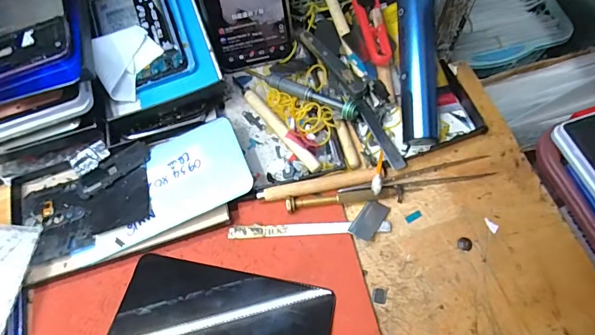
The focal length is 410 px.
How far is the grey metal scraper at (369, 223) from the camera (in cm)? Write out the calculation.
Edges: (381, 203), (357, 238)
Real size across the view ≈ 3.4 cm
Size in the image = √((381 − 357)² + (238 − 203)²) = 42 px
Distance = focal length × real size ÷ size in the image = 410 × 3.4 ÷ 42 = 33.2 cm
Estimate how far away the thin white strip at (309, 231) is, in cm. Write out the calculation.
Edges: (228, 232), (391, 225)
Real size across the view ≈ 13.2 cm
Size in the image = √((391 − 228)² + (232 − 225)²) = 163 px
Distance = focal length × real size ÷ size in the image = 410 × 13.2 ÷ 163 = 33.2 cm
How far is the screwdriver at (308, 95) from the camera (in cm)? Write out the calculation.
Edges: (246, 72), (357, 111)
Real size across the view ≈ 10.9 cm
Size in the image = √((357 − 246)² + (111 − 72)²) = 118 px
Distance = focal length × real size ÷ size in the image = 410 × 10.9 ÷ 118 = 37.9 cm
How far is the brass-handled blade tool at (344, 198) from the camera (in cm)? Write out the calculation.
Edges: (285, 204), (404, 193)
Real size across the view ≈ 9.7 cm
Size in the image = √((404 − 285)² + (204 − 193)²) = 120 px
Distance = focal length × real size ÷ size in the image = 410 × 9.7 ÷ 120 = 33.1 cm
